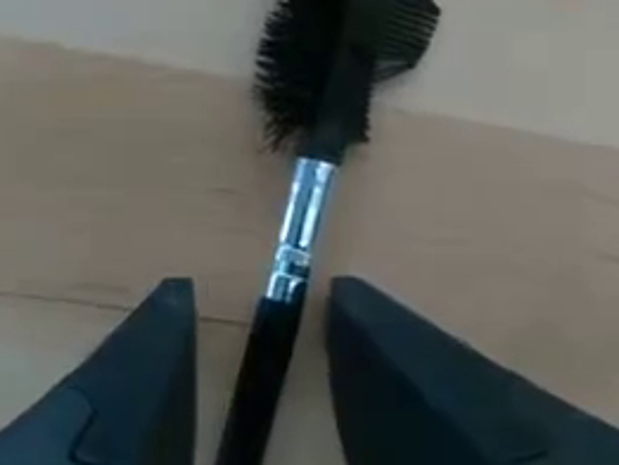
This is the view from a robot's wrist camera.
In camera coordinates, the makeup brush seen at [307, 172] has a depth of 0.110 m.
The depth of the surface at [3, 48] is 0.108 m.
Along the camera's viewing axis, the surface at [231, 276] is 0.110 m out.
